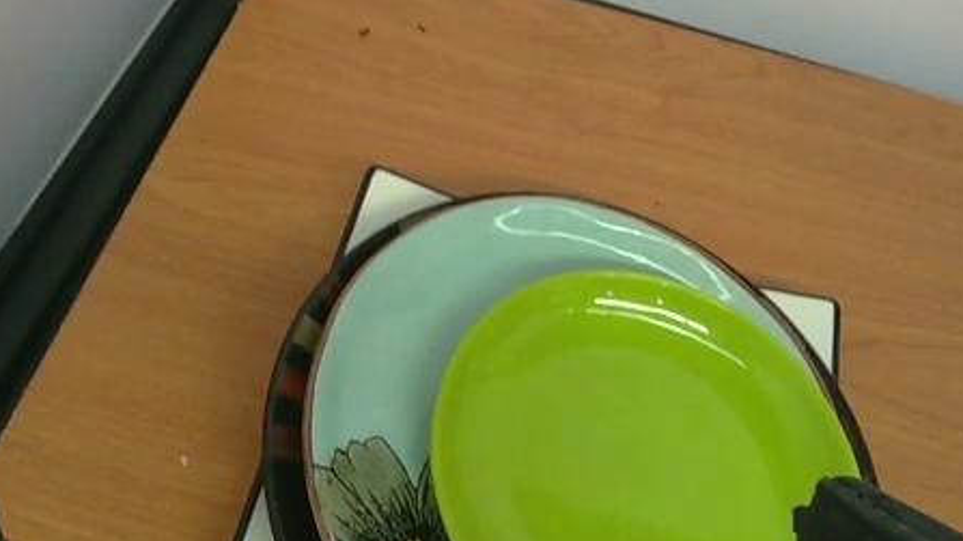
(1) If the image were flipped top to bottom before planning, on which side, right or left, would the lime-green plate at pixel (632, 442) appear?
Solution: Right.
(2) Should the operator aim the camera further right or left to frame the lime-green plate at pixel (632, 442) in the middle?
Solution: Right.
